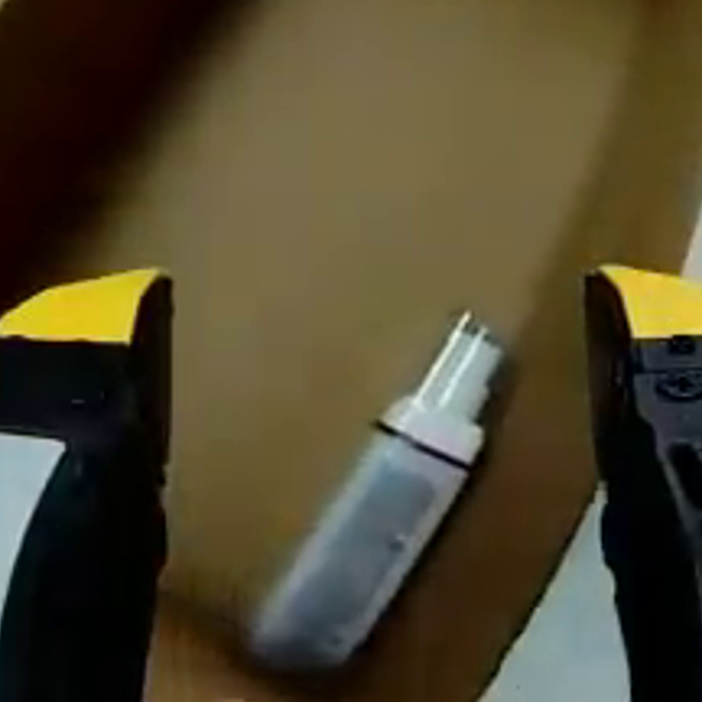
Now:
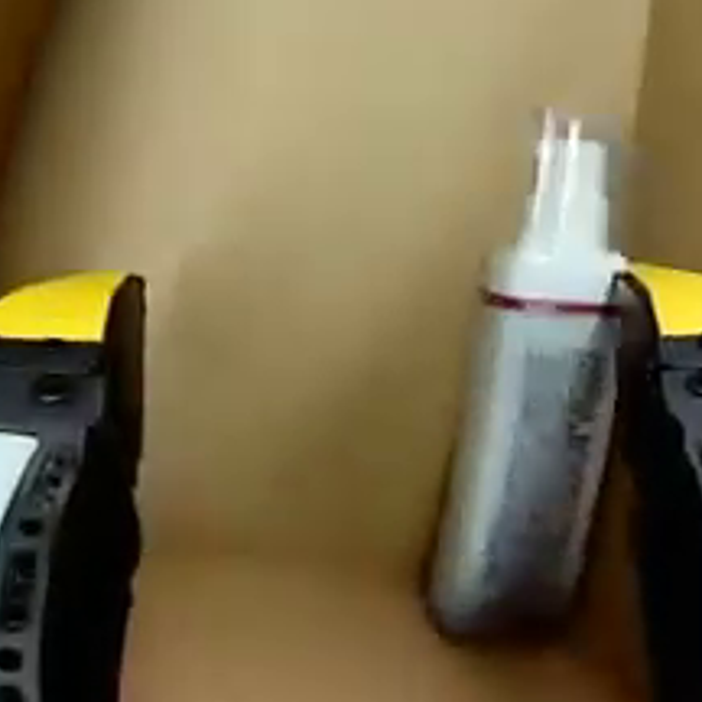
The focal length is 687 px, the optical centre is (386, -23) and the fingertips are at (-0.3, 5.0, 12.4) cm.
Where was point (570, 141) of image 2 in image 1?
[476, 338]
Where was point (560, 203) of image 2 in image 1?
[452, 377]
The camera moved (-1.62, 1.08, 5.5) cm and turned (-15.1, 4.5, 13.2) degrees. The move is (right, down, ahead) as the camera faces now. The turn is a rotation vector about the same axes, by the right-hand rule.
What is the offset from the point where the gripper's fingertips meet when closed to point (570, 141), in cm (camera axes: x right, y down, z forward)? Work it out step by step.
Match in image 1: (476, 338)
Lens distortion: too large to triangulate
Estimated depth ≈ 13.9 cm
Right of the camera ≈ 3.9 cm
Down from the camera ≈ 3.5 cm
Offset = (right, down, depth) − fingertips = (3.9, 3.5, 13.9) − (-0.3, 5.0, 12.4) = (4.2, -1.5, 1.5) cm
Between the fingers? maybe
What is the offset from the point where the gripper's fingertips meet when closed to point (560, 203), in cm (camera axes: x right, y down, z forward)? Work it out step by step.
Match in image 1: (452, 377)
Lens distortion: too large to triangulate
Estimated depth ≈ 13.0 cm
Right of the camera ≈ 3.5 cm
Down from the camera ≈ 4.5 cm
Offset = (right, down, depth) − fingertips = (3.5, 4.5, 13.0) − (-0.3, 5.0, 12.4) = (3.8, -0.5, 0.6) cm
Between the fingers? maybe
